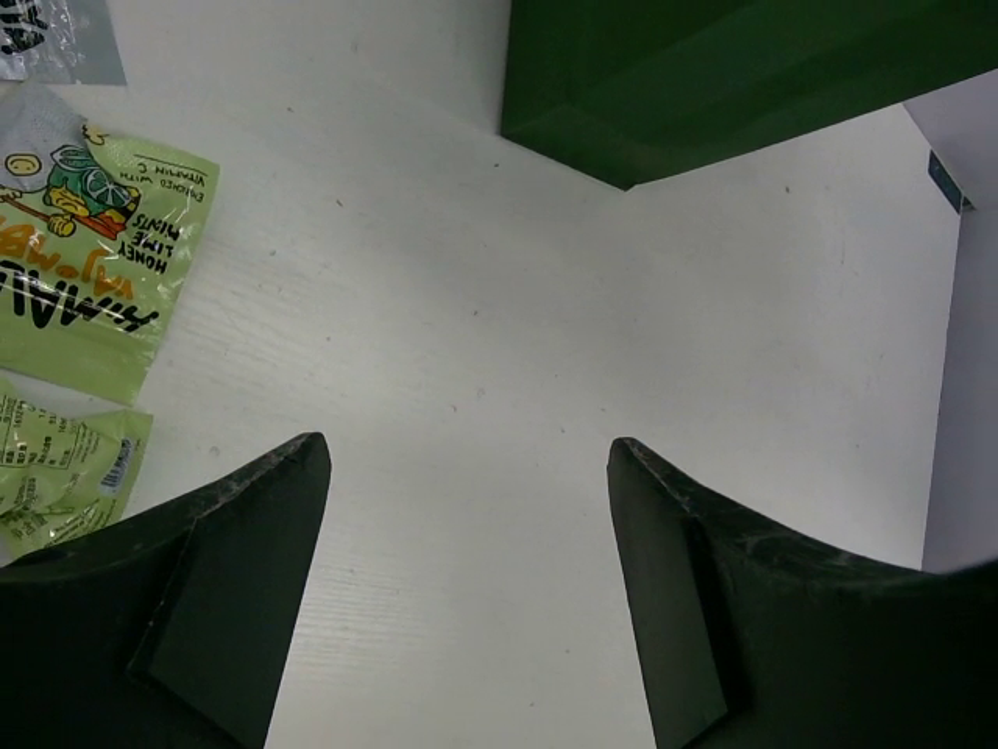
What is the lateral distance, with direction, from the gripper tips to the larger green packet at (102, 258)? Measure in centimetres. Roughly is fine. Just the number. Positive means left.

14

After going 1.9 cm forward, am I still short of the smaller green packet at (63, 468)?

yes

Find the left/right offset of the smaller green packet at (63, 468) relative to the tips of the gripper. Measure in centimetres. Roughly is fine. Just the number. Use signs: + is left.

15

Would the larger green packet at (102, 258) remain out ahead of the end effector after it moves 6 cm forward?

yes

